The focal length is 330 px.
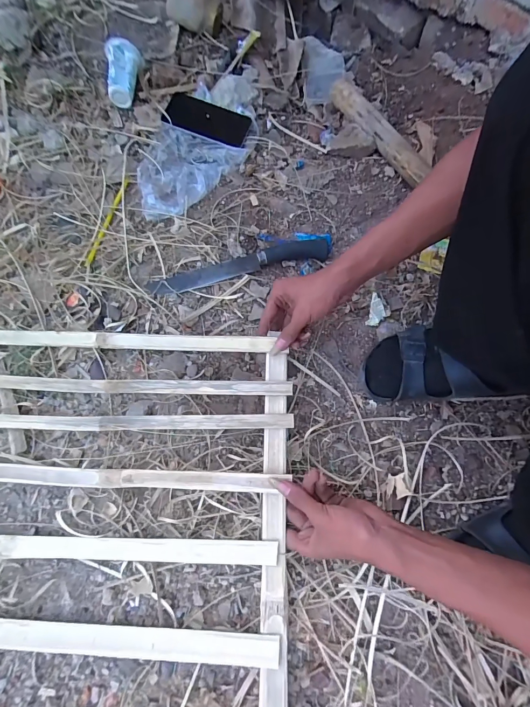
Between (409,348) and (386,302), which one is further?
(386,302)

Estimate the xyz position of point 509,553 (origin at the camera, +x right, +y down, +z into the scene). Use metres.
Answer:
(0.282, 0.230, 0.385)

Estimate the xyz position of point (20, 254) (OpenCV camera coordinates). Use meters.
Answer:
(-0.395, -0.161, 0.541)

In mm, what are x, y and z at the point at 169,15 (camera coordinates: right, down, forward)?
(-192, -680, 674)

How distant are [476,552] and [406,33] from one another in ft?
3.585

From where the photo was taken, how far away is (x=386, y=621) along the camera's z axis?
39.4 cm

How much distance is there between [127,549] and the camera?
0.393 m

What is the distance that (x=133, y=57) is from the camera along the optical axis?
63.5cm

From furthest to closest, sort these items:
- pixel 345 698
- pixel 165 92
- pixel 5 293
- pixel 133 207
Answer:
pixel 165 92 > pixel 133 207 > pixel 5 293 > pixel 345 698

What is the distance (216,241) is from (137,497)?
405 mm

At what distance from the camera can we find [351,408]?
1.577 ft

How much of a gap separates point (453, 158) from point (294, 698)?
602 millimetres

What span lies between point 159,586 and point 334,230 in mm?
581

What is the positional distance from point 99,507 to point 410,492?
0.396m

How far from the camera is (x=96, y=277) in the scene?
1.706 feet

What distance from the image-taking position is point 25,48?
0.679 metres

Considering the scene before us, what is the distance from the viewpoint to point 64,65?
0.666 metres

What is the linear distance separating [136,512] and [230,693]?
222 millimetres

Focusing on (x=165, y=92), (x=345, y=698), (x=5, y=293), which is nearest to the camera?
(x=345, y=698)

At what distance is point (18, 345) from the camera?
475 mm

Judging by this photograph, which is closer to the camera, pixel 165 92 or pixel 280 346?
pixel 280 346

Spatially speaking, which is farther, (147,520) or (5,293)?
(5,293)

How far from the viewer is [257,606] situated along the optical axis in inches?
15.63
